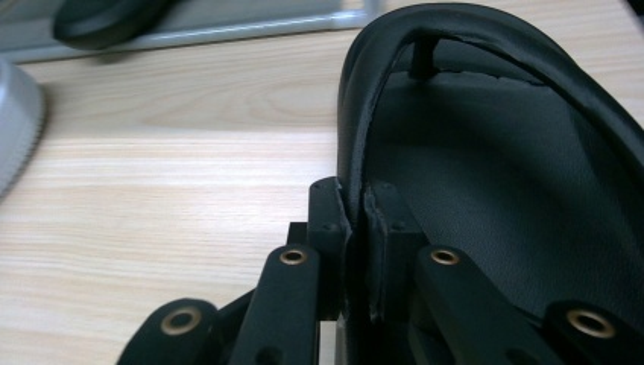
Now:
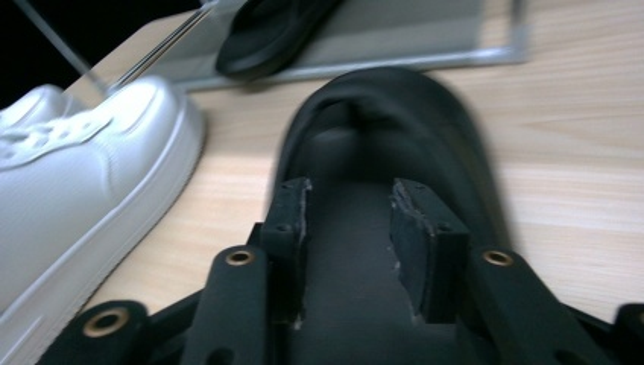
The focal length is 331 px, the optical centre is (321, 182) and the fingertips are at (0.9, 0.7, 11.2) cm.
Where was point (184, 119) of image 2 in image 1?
[8, 94]
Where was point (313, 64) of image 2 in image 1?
[176, 29]
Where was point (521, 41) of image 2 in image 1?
[377, 4]
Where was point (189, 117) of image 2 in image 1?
[15, 92]
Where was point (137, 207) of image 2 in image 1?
out of view
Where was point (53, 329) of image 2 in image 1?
out of view
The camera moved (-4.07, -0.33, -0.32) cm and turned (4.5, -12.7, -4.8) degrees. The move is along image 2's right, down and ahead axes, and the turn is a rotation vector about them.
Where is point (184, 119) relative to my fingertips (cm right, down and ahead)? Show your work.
Match in image 1: (8, 94)
Lens distortion: small
Corrected for the turn = (8, 94) rotated by (-4.5, 12.7, 4.8) degrees = (134, 114)
Parallax in x = 134 - 184 = -50 px
Pixels from centre = 134 - 321 = -187 px
Depth = (focal length * move right - pixels from centre * move ahead) / parallax = (331 * (-4.07) - (-187) * (-0.32)) / (-50) = (-1347.17 - 59.84) / (-50) = -1407.01 / (-50) = 28.1 cm
Right of the camera = (x - centre x) * depth / focal length = (184 - 321) * 28.1 / 331 = -11.6 cm
Down from the camera = (y - centre y) * depth / focal length = (119 - 182) * 28.1 / 331 = -5.3 cm
From the fingertips = (right, down, depth) - fingertips = (-11.6, -5.3, 28.1) - (0.9, 0.7, 11.2) = (-12.5, -6.0, 16.9) cm
Between the fingers? no
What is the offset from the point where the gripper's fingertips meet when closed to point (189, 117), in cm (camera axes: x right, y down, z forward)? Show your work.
Match in image 1: (15, 92)
Lens distortion: small
Corrected for the turn = (15, 92) rotated by (-4.5, 12.7, 4.8) degrees = (139, 112)
Parallax in x = 139 - 189 = -50 px
Pixels from centre = 139 - 321 = -182 px
Depth = (focal length * move right - pixels from centre * move ahead) / parallax = (331 * (-4.07) - (-182) * (-0.32)) / (-50) = (-1347.17 - 58.24) / (-50) = -1405.41 / (-50) = 28.1 cm
Right of the camera = (x - centre x) * depth / focal length = (189 - 321) * 28.1 / 331 = -11.2 cm
Down from the camera = (y - centre y) * depth / focal length = (117 - 182) * 28.1 / 331 = -5.5 cm
From the fingertips = (right, down, depth) - fingertips = (-11.2, -5.5, 28.1) - (0.9, 0.7, 11.2) = (-12.1, -6.2, 16.9) cm
Between the fingers? no
